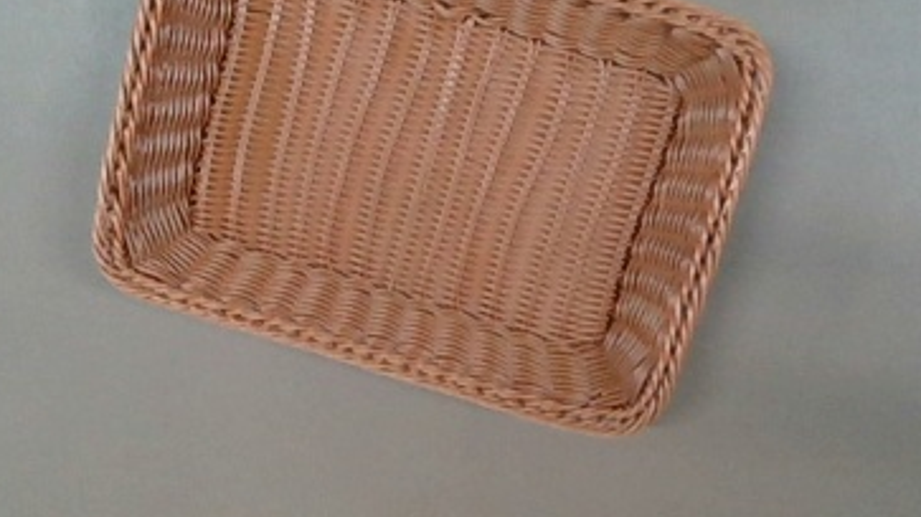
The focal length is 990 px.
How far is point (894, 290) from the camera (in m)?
0.617
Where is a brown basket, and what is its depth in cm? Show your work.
Pixel: (440, 158)
Opposite edges: (130, 62), (722, 244)
Apparent span = √((722 − 130)² + (244 − 62)²) = 619 px
Actual span ≈ 34.4 cm
Depth = focal length × actual span ÷ apparent span = 990 × 34.4 ÷ 619 = 55.0 cm
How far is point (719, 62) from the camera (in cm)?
54.6
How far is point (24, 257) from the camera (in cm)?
63.1
